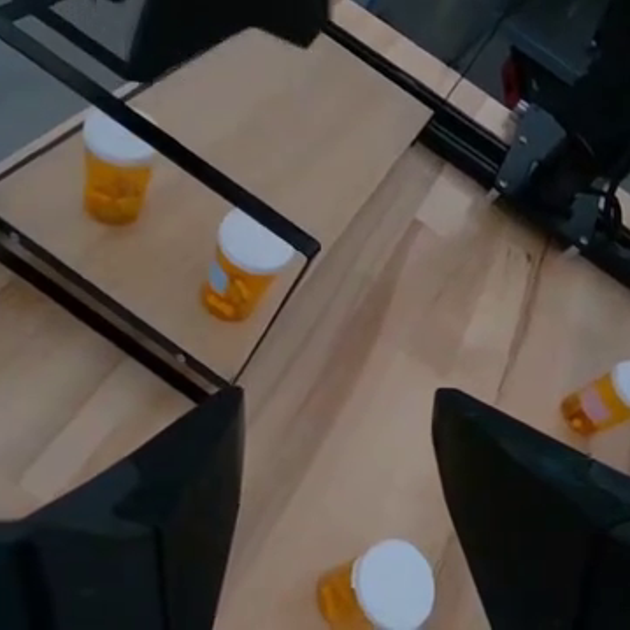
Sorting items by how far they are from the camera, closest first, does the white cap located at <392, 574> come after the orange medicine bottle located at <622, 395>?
no
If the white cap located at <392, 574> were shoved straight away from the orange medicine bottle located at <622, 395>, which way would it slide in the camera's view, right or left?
left
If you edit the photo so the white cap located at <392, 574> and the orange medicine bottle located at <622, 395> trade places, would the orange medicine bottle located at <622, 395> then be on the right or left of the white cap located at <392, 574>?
left
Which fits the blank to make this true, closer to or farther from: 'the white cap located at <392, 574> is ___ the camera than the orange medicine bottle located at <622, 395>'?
closer to
